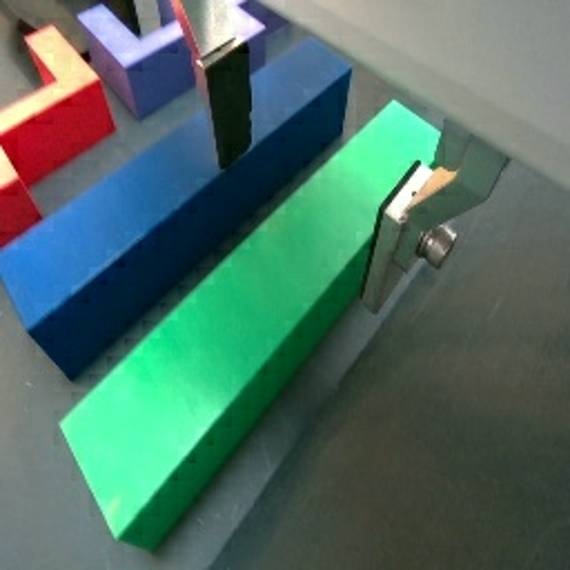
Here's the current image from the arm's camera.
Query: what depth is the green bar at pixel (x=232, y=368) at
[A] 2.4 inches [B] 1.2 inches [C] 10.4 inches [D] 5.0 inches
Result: [D]
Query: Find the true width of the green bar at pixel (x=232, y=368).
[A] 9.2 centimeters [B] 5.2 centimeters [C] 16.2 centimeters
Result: [B]
